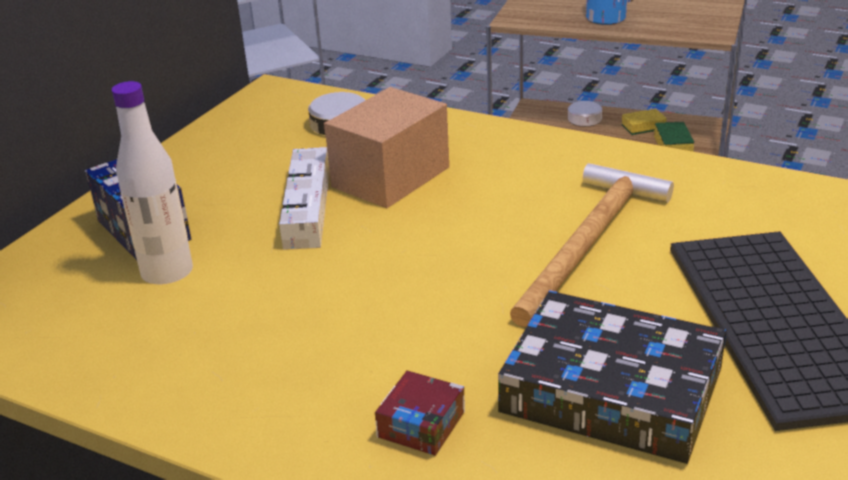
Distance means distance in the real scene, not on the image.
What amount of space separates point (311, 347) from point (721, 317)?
0.422 meters

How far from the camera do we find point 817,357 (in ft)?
3.281

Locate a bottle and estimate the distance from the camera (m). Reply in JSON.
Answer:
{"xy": [149, 193], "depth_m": 1.125}

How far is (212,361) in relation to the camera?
106.7 centimetres

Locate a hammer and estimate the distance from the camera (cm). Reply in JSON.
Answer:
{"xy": [589, 230], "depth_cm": 119.6}

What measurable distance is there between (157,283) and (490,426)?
44.5 centimetres

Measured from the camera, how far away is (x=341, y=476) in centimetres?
92.2

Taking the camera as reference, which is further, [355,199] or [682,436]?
[355,199]

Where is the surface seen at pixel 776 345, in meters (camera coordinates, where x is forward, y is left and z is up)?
(1.018, -0.345, -0.103)

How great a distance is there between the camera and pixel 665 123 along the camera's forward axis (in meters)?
2.527

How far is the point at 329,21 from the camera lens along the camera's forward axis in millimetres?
3906

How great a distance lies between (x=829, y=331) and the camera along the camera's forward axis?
1032mm

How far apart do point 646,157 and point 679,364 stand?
0.489 meters

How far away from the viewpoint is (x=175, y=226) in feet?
3.815

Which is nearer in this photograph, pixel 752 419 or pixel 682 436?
pixel 682 436

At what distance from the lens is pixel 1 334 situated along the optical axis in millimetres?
1123

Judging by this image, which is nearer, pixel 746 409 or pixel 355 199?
pixel 746 409

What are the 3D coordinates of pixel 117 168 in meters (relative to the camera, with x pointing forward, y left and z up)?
(1.125, 0.331, 0.077)

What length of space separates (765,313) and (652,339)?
154 mm
